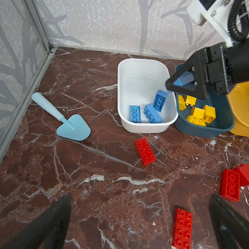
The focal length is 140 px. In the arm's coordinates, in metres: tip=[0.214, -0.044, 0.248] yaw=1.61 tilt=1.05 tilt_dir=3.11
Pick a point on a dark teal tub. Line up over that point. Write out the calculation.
Dark teal tub: at (204, 129)
Spot straight below the gripper: (124, 217)
Offset right in the picture ≈ 0.193 m
Offset up in the picture ≈ 0.177 m
Picture right, in the arm's axes = (cos(yaw), sin(yaw)) = (cos(1.61), sin(1.61)) = (-0.039, 0.999)
Picture up, in the arm's axes = (-sin(yaw), cos(yaw)) = (-0.999, -0.039)
Move = offset right × picture right + offset up × picture up = 0.193 × (-0.039, 0.999) + 0.177 × (-0.999, -0.039) = (-0.184, 0.186) m
Goal = tip + move = (0.214, -0.044) + (-0.184, 0.186) = (0.030, 0.142) m
Length of the move = √((-0.184)² + 0.186²) = 0.262 m
Lined up to begin with (within 0.02 m)? 0.262 ≥ 0.02, so no
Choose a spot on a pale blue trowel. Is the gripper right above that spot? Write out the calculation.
Pale blue trowel: at (72, 129)
Spot straight below the gripper: (124, 217)
Offset right in the picture ≈ -0.150 m
Offset up in the picture ≈ 0.191 m
Picture right, in the arm's axes = (cos(yaw), sin(yaw)) = (cos(1.61), sin(1.61)) = (-0.039, 0.999)
Picture up, in the arm's axes = (-sin(yaw), cos(yaw)) = (-0.999, -0.039)
Move = offset right × picture right + offset up × picture up = -0.150 × (-0.039, 0.999) + 0.191 × (-0.999, -0.039) = (-0.185, -0.157) m
Goal = tip + move = (0.214, -0.044) + (-0.185, -0.157) = (0.029, -0.201) m
Length of the move = √((-0.185)² + (-0.157)²) = 0.243 m
Lined up (within 0.02 m)? 0.243 ≥ 0.02, so no
